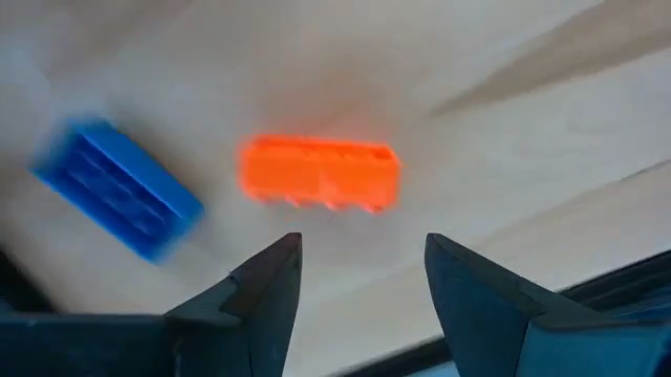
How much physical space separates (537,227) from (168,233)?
182 millimetres

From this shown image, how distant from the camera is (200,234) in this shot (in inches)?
7.04

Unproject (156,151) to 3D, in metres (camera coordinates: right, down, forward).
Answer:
(-0.088, -0.020, 0.164)

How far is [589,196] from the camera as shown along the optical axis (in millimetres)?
166

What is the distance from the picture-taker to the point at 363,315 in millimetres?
194

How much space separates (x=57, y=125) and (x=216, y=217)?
0.086 meters

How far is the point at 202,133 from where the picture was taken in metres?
0.161

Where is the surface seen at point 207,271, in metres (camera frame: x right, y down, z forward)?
(-0.072, 0.044, 0.187)

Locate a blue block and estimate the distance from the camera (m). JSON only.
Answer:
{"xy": [116, 191], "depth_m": 0.153}

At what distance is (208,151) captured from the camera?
0.164 meters

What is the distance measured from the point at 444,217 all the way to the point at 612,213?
3.33 inches

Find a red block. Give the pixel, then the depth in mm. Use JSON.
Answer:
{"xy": [320, 173], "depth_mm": 133}

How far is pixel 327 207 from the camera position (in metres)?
0.172

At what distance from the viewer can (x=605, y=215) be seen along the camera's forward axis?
170 millimetres

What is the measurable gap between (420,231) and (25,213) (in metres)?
0.208

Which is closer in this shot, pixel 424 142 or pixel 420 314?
pixel 424 142

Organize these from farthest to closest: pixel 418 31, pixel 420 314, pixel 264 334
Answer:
pixel 420 314
pixel 418 31
pixel 264 334

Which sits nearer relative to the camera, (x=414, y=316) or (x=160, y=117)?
(x=160, y=117)

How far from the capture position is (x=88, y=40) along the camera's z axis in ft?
0.487
